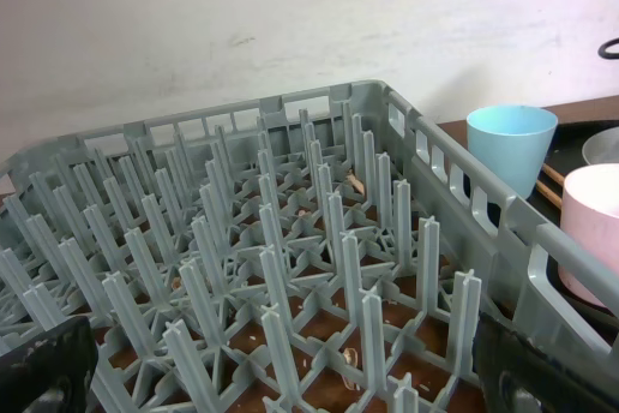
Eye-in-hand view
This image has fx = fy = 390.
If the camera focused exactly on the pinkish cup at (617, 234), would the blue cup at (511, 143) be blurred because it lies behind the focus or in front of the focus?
Behind the focus

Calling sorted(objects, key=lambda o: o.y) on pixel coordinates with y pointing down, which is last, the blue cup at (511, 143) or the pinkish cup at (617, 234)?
The pinkish cup

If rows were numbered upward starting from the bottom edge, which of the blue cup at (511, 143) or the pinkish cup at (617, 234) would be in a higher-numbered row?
The blue cup

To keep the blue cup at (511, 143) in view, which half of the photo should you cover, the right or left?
Left

